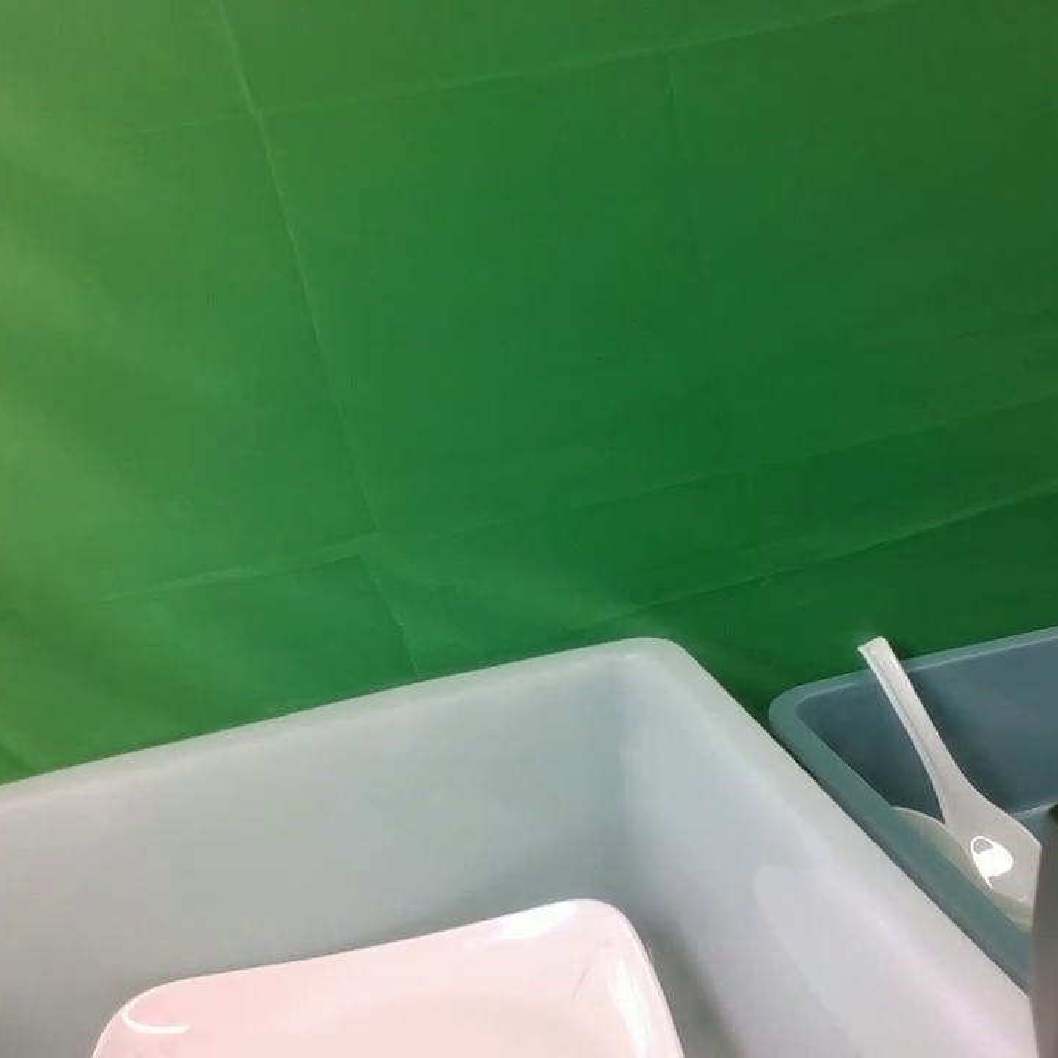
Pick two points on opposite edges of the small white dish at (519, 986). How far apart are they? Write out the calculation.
Physical span: about 21.5 cm
Edges: (185, 979), (656, 979)
Span in pixels = 656 - 185 = 471 px
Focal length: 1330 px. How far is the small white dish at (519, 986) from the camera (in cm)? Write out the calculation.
Depth = focal length * physical span / span in pixels = 1330 * 21.5 / 471 = 60.7 cm
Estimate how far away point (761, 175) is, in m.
0.622
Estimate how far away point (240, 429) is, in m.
0.585
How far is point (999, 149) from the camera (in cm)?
65.4
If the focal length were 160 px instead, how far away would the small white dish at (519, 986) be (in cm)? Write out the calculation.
Depth = focal length * physical span / span in pixels = 160 * 21.5 / 471 = 7.3 cm
